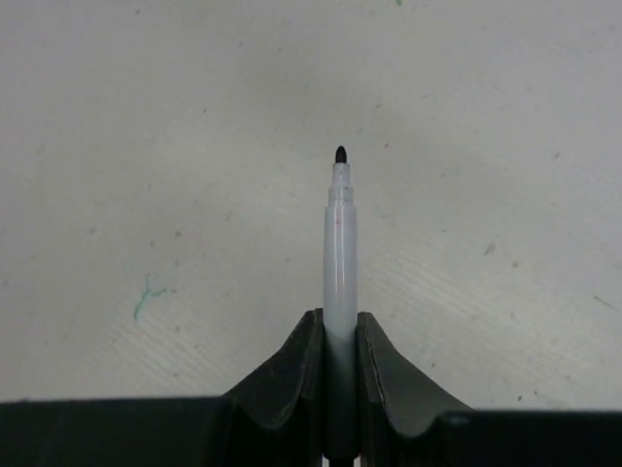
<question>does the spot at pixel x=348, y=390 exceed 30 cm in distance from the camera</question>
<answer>no</answer>
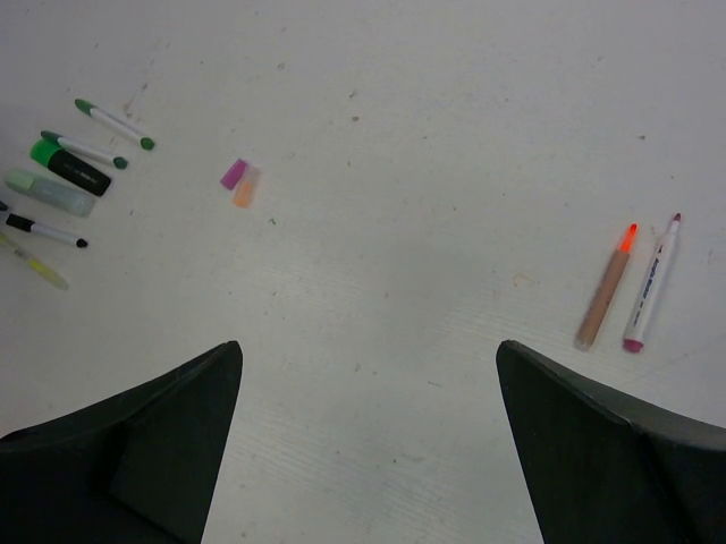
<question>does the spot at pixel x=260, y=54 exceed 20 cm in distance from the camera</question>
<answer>yes</answer>
